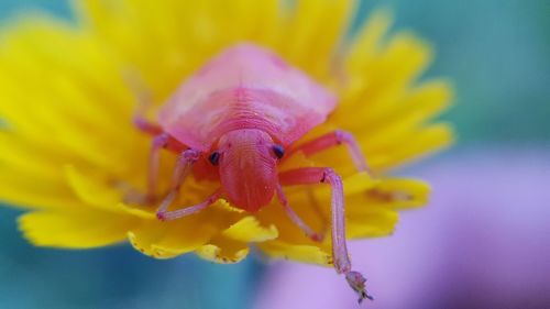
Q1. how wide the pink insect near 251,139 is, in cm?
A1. 0.8 centimetres

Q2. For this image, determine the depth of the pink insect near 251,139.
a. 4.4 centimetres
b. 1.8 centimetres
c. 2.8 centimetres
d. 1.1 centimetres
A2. a

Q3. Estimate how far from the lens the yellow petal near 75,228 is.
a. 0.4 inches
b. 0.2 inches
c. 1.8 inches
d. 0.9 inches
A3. c

